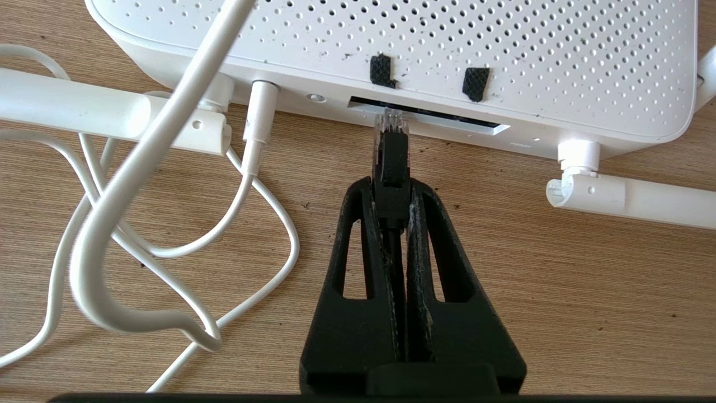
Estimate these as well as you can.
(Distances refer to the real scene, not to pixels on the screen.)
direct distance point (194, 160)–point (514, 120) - 12 centimetres
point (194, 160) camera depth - 14 centimetres
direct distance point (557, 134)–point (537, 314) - 7 centimetres
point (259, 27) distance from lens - 11 centimetres
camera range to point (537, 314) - 15 centimetres
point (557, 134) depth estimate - 13 centimetres
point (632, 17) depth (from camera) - 12 centimetres
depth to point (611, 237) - 16 centimetres
